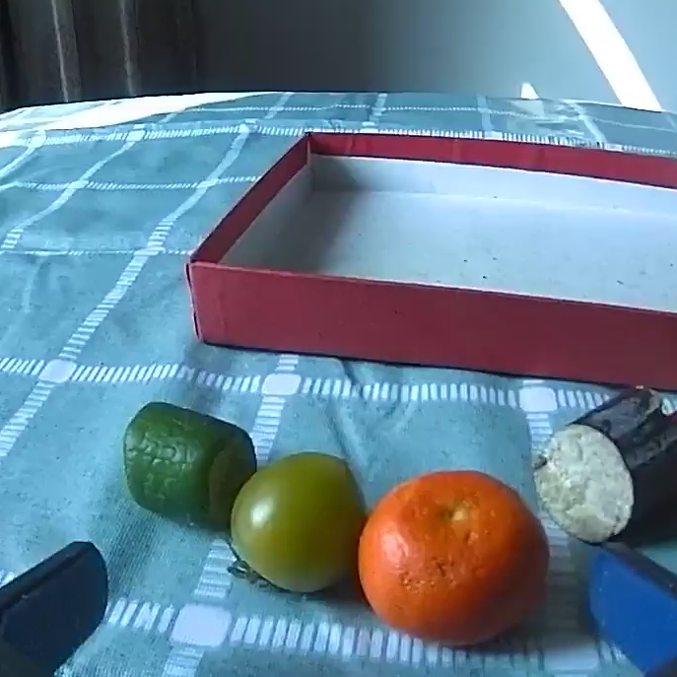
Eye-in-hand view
Q: distance between the red box located at (544, 260) and the green tomato located at (298, 518)? Answer: 21.6 cm.
Verify: width of the green tomato located at (298, 518) > 5 cm? Answer: No.
Of the red box located at (544, 260) and the green tomato located at (298, 518), which is a longer way from the camera? Answer: The red box.
